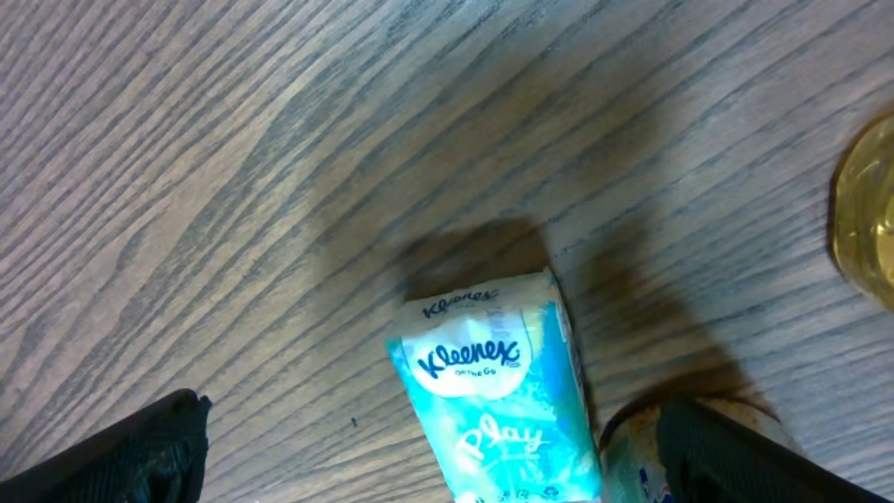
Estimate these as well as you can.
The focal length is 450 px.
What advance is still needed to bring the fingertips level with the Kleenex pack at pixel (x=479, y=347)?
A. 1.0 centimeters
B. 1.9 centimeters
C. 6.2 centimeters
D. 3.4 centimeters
D

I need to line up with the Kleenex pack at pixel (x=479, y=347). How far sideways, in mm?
right by 10 millimeters

